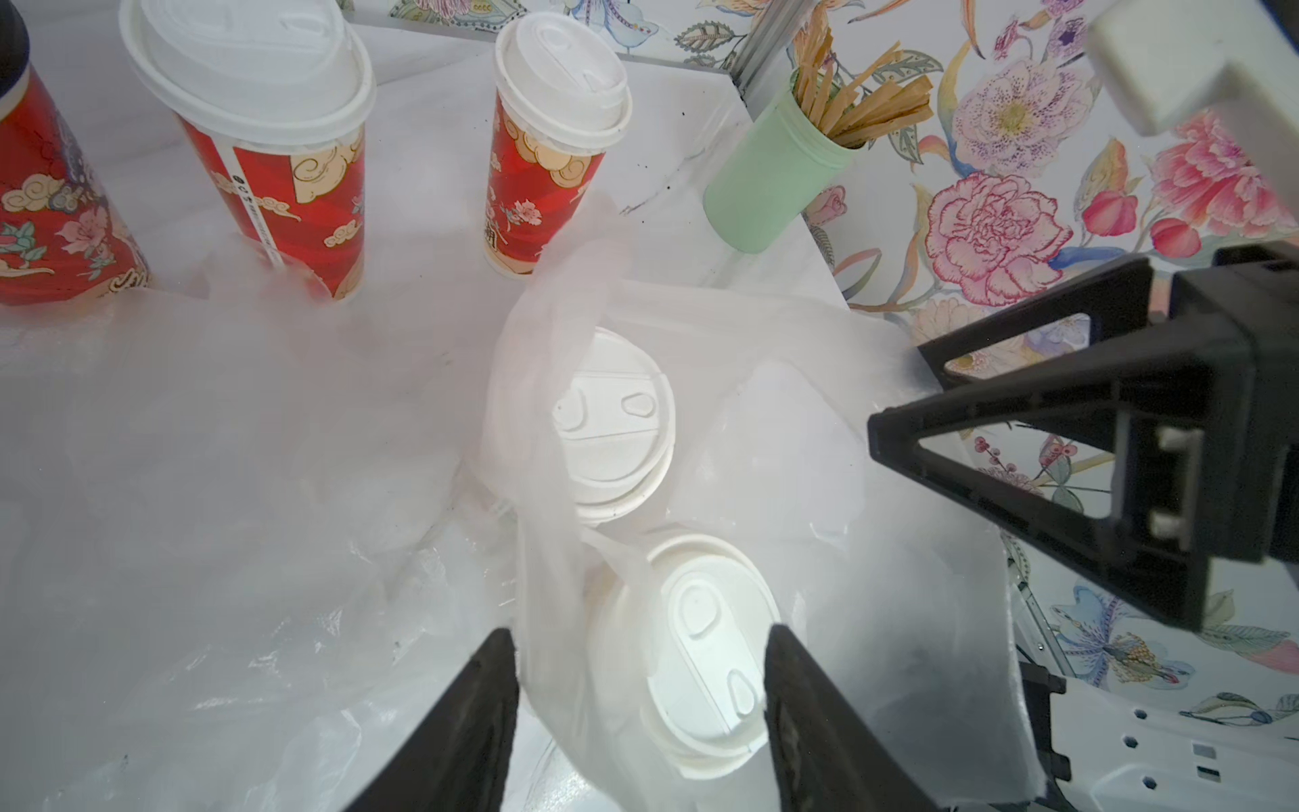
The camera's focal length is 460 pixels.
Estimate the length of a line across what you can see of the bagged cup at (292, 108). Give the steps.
Physical span ≈ 9.1 cm
Edge pixels: (204, 167), (368, 58)
Span in the image = √((368 − 204)² + (167 − 58)²) = 197 px
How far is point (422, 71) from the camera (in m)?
0.45
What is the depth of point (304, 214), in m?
0.25
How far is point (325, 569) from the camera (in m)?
0.28
